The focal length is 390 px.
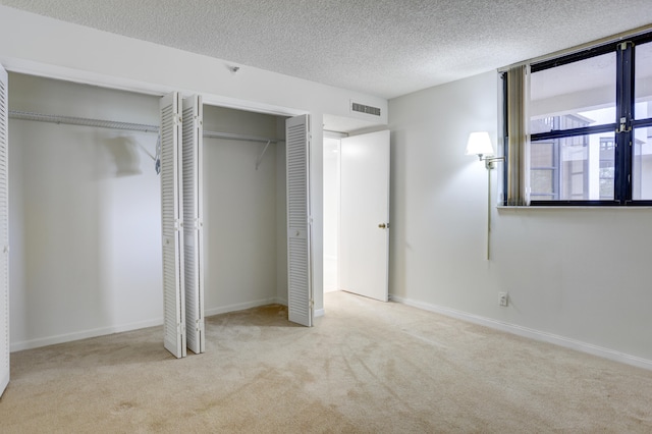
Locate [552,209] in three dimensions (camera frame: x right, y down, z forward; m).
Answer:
(2.02, -0.07, 3.47)

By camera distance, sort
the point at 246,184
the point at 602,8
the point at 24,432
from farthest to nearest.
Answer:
1. the point at 246,184
2. the point at 602,8
3. the point at 24,432

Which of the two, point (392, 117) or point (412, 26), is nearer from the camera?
point (412, 26)

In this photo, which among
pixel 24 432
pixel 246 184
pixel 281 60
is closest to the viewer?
pixel 24 432

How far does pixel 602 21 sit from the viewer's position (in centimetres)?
284

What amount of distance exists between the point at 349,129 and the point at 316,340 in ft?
9.61

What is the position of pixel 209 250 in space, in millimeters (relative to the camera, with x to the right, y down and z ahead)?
(-1330, 377, 4438)

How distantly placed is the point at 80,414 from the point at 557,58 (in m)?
4.50

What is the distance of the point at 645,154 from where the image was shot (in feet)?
9.80

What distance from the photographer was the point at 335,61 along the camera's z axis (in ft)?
12.0

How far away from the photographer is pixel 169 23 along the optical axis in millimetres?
2883

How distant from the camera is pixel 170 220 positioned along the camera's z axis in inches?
126

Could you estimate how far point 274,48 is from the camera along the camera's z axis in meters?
3.35

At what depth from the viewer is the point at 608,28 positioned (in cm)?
294

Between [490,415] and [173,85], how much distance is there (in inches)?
134

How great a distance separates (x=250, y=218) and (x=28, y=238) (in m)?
2.16

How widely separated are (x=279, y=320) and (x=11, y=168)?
9.12ft

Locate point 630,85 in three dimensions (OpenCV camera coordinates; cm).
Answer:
(237, -103, 303)

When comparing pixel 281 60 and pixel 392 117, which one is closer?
pixel 281 60

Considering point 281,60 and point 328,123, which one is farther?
point 328,123

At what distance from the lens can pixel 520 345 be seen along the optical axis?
3422 millimetres

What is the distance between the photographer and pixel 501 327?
3836 millimetres

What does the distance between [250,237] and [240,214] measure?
31 centimetres
